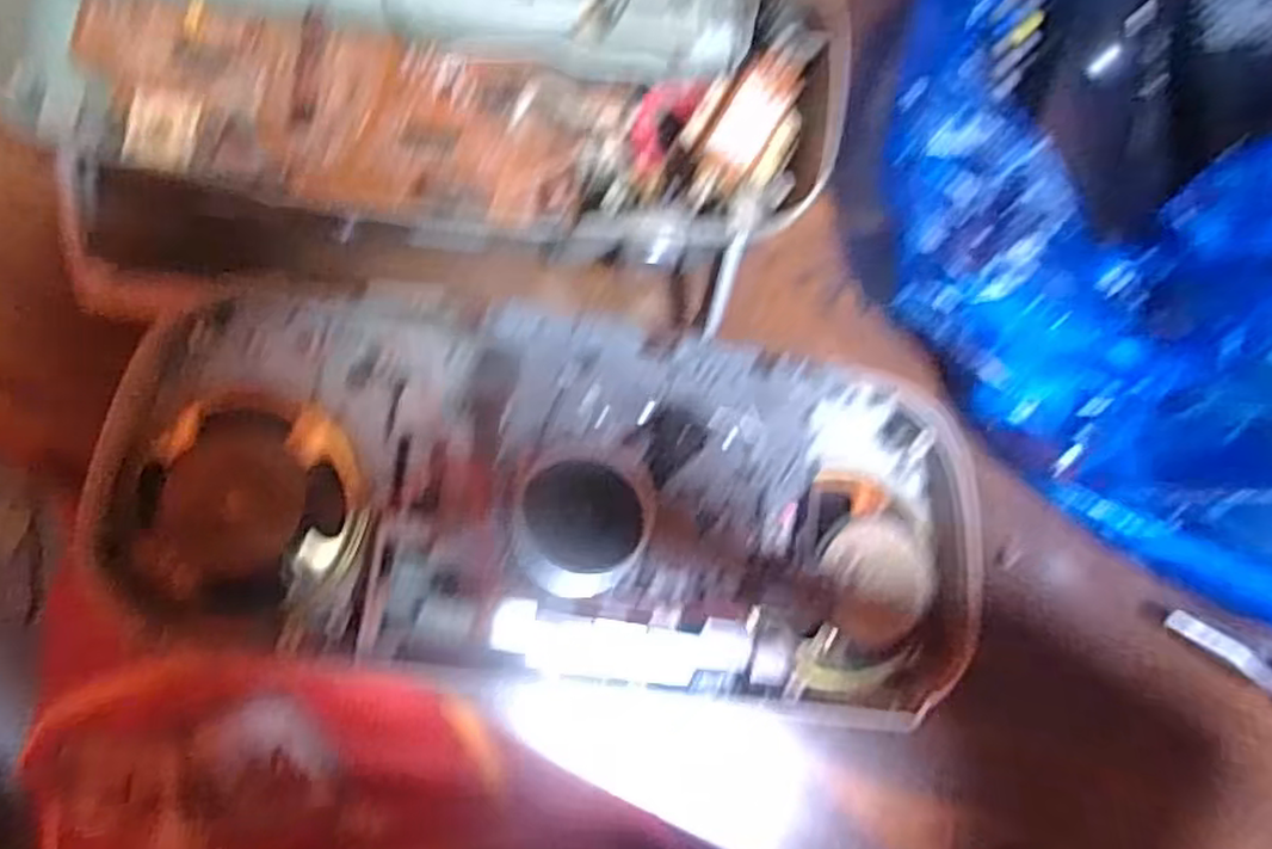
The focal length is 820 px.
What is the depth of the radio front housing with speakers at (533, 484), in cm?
26.4
